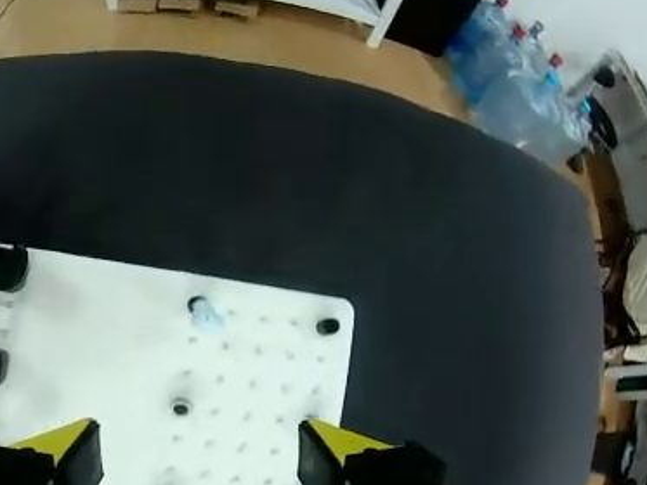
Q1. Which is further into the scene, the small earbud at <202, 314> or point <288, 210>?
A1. That would be point <288, 210>.

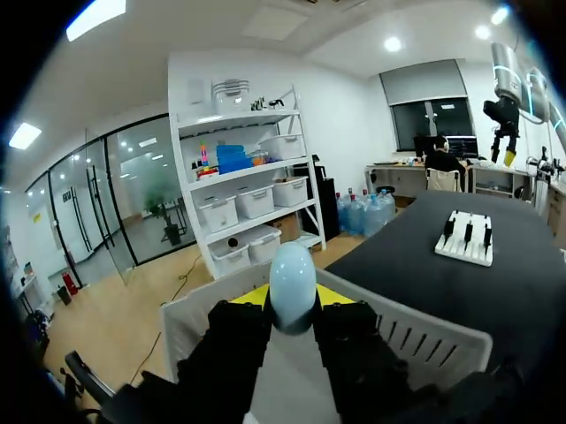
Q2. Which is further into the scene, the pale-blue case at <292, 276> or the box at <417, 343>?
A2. That would be the box.

